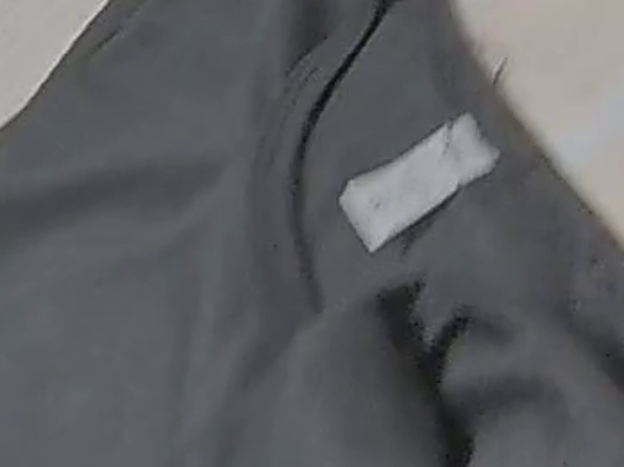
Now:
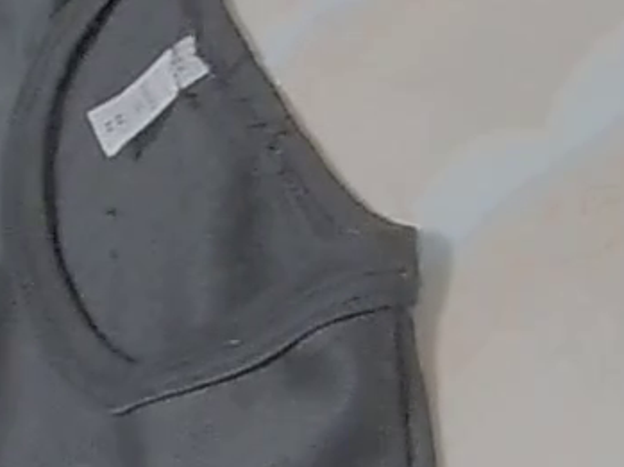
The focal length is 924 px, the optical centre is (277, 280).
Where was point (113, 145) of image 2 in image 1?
[378, 233]
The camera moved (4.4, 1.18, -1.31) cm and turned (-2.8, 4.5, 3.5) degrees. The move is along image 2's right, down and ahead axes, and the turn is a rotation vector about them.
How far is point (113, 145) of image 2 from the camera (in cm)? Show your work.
Match in image 1: (378, 233)
Lens distortion: small
Without the rotation = (378, 233) rotated by (2.8, -4.5, -3.5) degrees = (301, 184)
Disparity in x = 301 - 113 = 188 px
Pixels from centre = 301 - 277 = 24 px
Depth = (focal length * move right - pixels from centre * move ahead) / disparity = (924 * 4.4 - 24 * (-1.31)) / 188 = (4065.6 - (-31.44)) / 188 = 4097.04 / 188 = 21.8 cm
